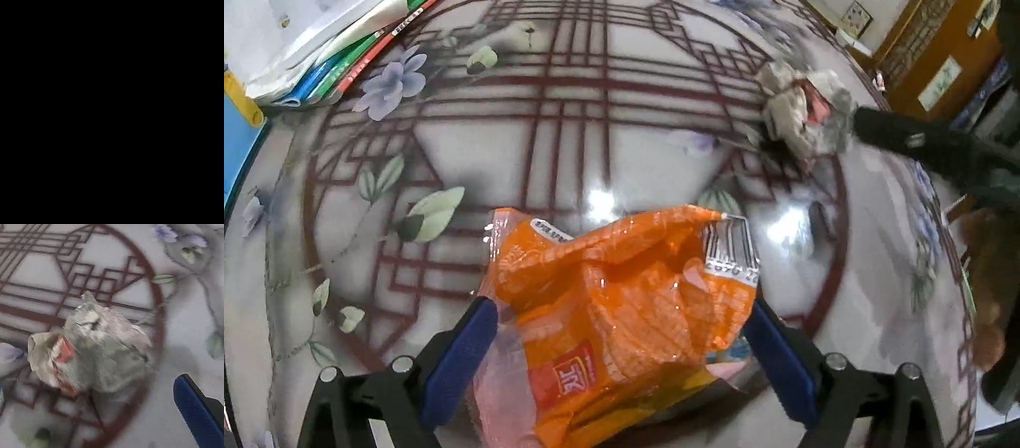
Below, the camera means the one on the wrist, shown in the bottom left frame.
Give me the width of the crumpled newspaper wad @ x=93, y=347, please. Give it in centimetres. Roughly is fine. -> 8cm.
